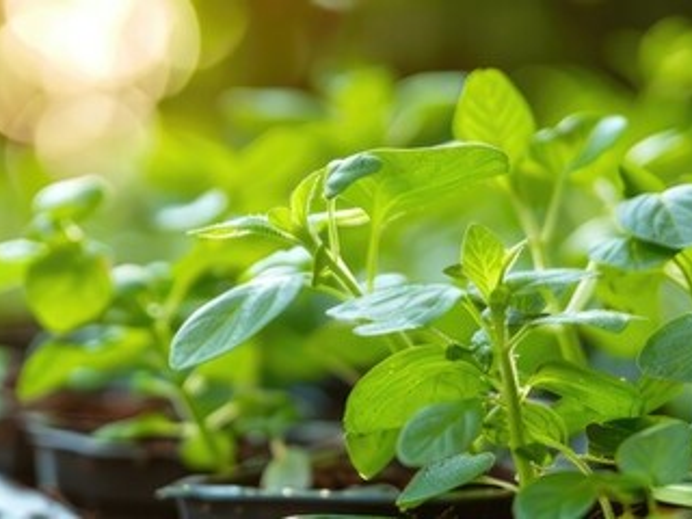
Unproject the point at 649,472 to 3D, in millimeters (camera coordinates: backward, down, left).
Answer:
(-475, 55, -79)

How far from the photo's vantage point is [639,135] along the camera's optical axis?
110 centimetres

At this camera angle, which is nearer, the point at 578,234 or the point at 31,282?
the point at 31,282

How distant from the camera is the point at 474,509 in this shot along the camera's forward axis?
614 mm

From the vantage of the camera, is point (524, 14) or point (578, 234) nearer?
point (578, 234)

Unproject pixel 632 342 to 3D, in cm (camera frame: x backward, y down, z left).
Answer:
(-69, 3, -11)

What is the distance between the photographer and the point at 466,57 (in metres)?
2.47

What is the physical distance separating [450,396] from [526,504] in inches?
3.1

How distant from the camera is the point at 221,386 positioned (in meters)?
0.84

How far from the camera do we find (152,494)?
0.84 m

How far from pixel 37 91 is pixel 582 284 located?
14.7ft

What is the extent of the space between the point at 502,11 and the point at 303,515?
5.85 feet

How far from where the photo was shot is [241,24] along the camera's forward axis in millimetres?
3208

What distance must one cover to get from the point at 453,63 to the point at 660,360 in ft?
6.66

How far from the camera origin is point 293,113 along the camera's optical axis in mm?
1126

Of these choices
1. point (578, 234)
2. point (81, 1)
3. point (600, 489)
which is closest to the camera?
point (600, 489)

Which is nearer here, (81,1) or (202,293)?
(202,293)

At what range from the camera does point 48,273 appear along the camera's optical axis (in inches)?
29.7

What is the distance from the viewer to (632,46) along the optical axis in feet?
7.24

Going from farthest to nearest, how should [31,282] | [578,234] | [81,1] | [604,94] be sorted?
1. [81,1]
2. [604,94]
3. [578,234]
4. [31,282]

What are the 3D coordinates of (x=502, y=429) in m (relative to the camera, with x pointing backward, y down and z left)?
(-0.58, 0.05, -0.05)

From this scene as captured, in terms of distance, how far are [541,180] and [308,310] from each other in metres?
0.18

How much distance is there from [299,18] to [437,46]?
0.70m
